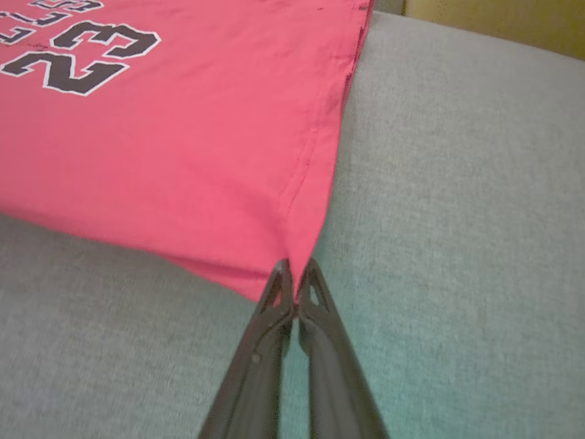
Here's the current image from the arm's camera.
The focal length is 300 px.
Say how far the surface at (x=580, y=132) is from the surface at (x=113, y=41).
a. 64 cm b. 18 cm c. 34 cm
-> c. 34 cm
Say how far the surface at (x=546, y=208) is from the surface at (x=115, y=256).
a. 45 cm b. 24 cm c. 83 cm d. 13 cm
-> b. 24 cm
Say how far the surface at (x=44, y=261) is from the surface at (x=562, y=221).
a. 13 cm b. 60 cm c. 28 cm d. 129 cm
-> c. 28 cm
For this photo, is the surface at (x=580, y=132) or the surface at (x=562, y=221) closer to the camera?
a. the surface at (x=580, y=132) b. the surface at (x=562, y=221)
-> b. the surface at (x=562, y=221)
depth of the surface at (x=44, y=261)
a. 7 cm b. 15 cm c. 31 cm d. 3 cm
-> b. 15 cm
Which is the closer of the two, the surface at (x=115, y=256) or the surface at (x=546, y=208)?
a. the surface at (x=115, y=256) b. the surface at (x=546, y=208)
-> a. the surface at (x=115, y=256)
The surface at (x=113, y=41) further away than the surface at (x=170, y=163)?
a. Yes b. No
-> a. Yes
